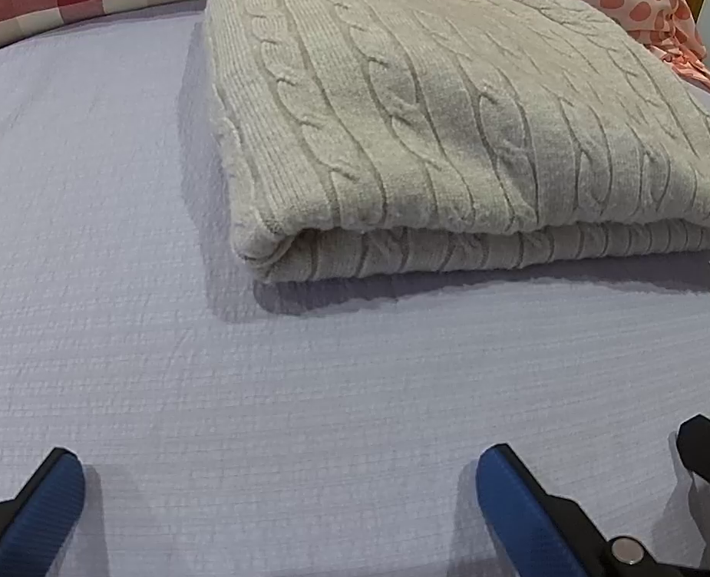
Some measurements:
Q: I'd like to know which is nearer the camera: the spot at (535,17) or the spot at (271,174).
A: The spot at (271,174)
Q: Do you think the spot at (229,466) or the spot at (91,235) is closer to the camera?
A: The spot at (229,466)
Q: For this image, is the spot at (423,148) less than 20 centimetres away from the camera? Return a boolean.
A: True
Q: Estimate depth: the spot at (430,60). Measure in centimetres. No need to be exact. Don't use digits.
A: Thirteen centimetres
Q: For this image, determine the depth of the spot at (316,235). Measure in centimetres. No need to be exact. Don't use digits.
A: Thirteen centimetres
